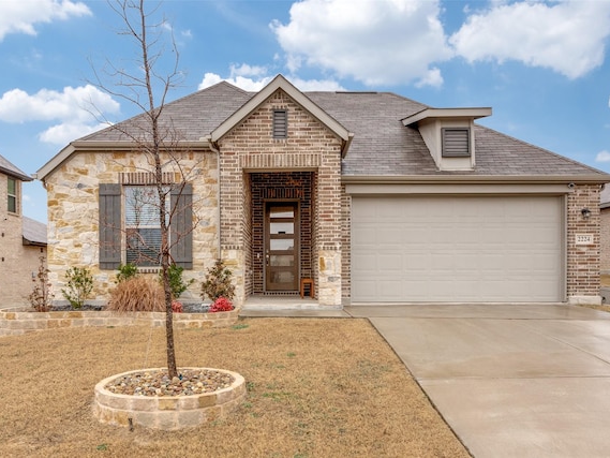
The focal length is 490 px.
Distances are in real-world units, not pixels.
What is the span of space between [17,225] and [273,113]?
14899 mm

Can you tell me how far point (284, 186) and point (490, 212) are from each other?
4.77 m

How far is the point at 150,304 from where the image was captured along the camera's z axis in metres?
9.05

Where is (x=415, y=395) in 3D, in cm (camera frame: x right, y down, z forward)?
(110, 166, 484)

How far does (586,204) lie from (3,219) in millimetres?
19390

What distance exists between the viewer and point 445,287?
10856mm

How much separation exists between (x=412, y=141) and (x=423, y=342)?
6.59 metres

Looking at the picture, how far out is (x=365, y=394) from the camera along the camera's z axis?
493 cm

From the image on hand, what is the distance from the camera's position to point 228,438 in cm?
398

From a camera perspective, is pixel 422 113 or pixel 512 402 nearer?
pixel 512 402

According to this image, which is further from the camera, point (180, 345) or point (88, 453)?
point (180, 345)

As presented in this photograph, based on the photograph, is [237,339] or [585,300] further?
[585,300]

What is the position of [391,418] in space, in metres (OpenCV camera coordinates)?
(0.77, 1.68, 4.30)

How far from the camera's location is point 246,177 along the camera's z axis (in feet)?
34.2

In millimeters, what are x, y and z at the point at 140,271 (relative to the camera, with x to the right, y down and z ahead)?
(-3440, 899, 10342)

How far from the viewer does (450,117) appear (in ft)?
37.0

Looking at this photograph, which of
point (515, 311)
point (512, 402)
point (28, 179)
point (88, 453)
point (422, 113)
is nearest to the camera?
point (88, 453)

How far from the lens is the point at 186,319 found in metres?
8.59

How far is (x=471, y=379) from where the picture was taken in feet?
17.5

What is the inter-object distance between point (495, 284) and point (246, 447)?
856 centimetres

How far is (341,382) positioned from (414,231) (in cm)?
617

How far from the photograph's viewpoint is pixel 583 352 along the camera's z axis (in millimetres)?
6442

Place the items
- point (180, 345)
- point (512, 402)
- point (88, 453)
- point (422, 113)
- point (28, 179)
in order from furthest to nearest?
point (28, 179) > point (422, 113) > point (180, 345) > point (512, 402) > point (88, 453)
